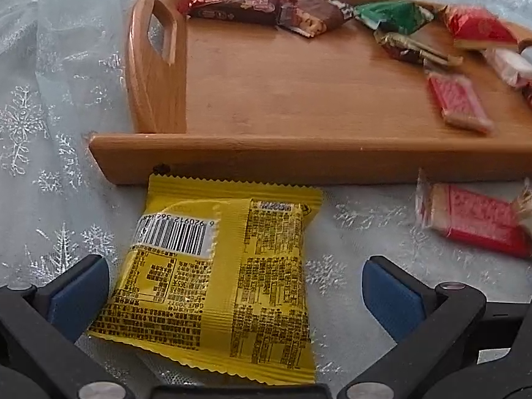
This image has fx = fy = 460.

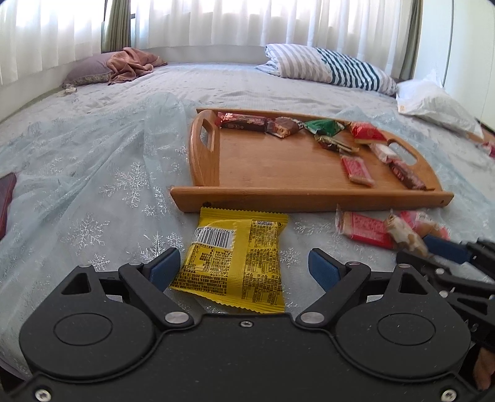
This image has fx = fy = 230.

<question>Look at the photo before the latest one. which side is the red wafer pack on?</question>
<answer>Right</answer>
